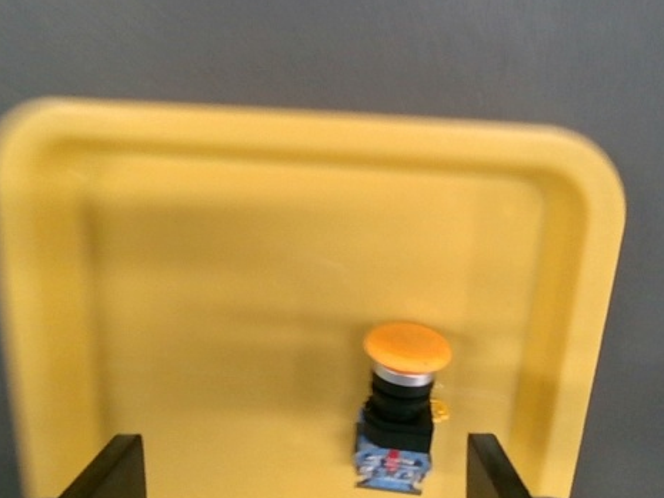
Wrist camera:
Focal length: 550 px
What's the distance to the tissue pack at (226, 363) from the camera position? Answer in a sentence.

I don't see any tissue pack in this image.

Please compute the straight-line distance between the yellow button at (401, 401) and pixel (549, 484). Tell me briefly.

Around 8.4 cm, point to point.

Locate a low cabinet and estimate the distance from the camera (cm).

This image doesn't seem to have a low cabinet in it.

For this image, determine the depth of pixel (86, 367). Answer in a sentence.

It's roughly 28.4 cm from the lens.

